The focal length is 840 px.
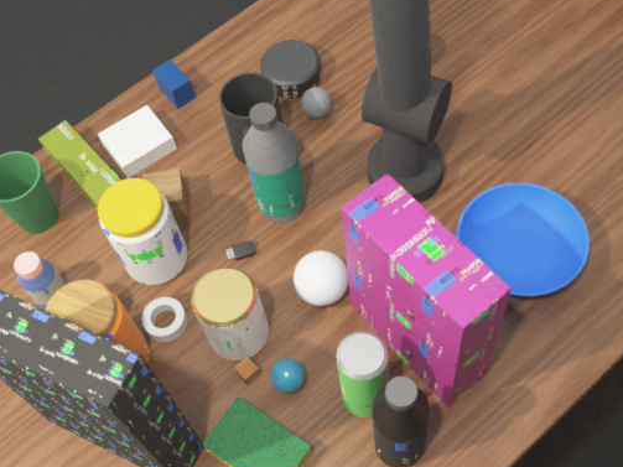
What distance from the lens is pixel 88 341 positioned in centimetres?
72.9

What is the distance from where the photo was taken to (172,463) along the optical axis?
889mm

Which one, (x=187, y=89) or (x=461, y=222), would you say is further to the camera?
(x=187, y=89)

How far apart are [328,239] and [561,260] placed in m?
0.291

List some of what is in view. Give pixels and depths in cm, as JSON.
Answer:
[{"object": "box", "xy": [421, 289], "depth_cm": 79.2}, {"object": "jar", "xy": [143, 231], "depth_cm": 96.6}, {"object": "ball", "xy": [316, 102], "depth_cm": 115.2}]

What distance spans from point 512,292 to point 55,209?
60.1cm

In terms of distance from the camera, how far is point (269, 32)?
127.4 cm

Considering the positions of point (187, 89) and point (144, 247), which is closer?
point (144, 247)

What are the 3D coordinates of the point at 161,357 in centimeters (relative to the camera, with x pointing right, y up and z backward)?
(-18.2, -15.1, -102.6)

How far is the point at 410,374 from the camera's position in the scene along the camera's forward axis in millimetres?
988

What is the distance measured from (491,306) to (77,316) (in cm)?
43.4

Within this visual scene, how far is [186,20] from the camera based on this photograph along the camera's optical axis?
97.33 inches

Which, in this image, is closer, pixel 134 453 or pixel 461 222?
pixel 134 453

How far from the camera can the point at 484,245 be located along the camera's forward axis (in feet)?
3.474

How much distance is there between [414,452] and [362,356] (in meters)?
0.123

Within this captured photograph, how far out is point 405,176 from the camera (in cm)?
107.8

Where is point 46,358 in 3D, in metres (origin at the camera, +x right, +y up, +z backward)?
(-0.227, -0.107, -0.724)

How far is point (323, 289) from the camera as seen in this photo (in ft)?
3.255
